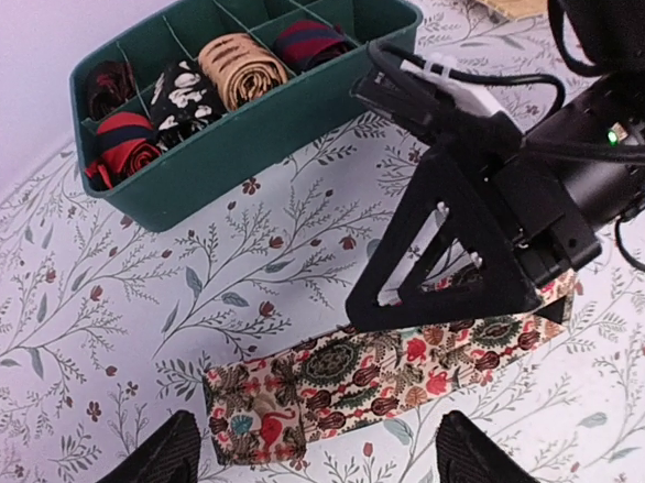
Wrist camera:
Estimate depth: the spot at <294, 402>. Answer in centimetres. 19.3cm
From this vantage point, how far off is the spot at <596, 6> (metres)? 0.092m
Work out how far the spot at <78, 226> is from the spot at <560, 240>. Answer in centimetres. 40.0cm
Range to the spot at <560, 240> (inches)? 4.3in
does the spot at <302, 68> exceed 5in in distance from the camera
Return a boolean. true
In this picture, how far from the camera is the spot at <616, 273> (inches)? 9.3in
